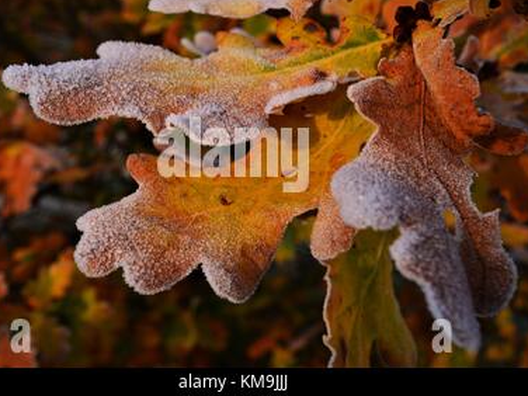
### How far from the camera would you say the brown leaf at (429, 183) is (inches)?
~11.0 in

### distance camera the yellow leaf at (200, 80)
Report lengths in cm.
~30.2 cm

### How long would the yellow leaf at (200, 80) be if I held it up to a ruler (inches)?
~3.5 in

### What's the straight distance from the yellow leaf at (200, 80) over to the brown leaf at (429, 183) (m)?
~0.062 m

